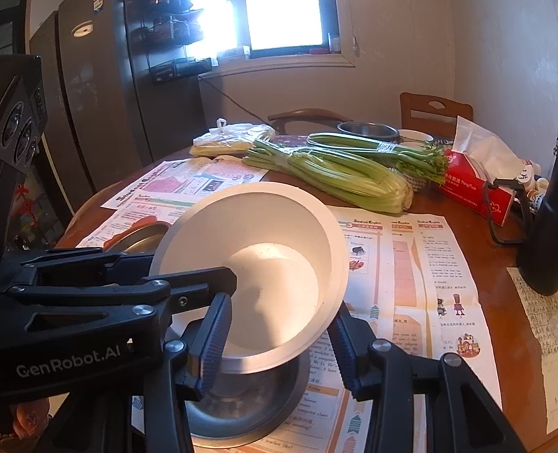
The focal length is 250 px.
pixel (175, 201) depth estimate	47.2 cm
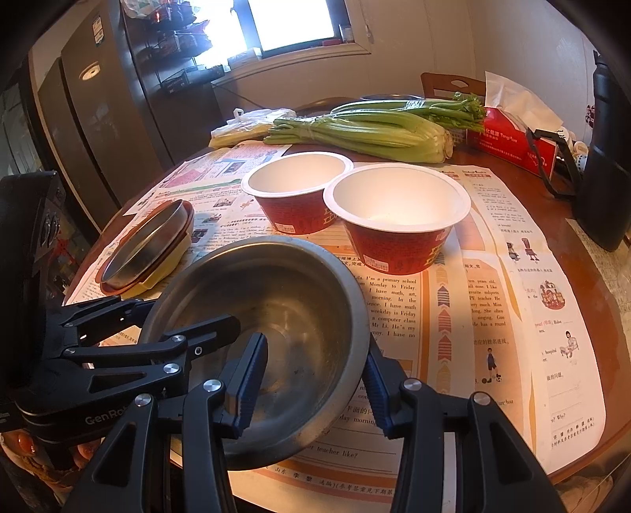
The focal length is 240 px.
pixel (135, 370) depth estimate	7.4 cm
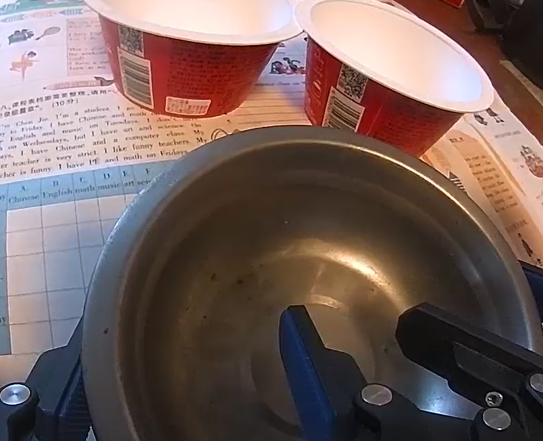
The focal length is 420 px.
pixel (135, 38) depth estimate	14.9 cm
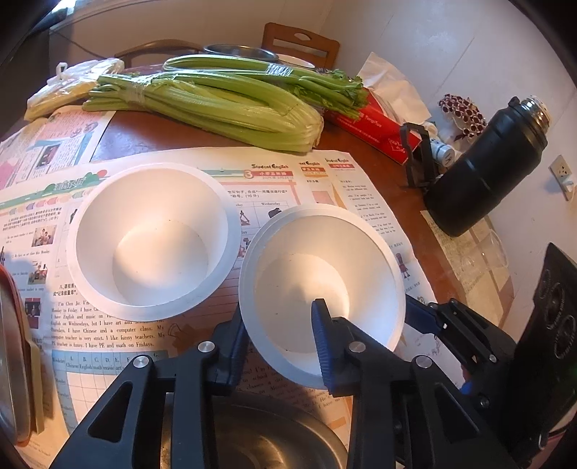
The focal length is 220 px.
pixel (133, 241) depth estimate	14.7 cm
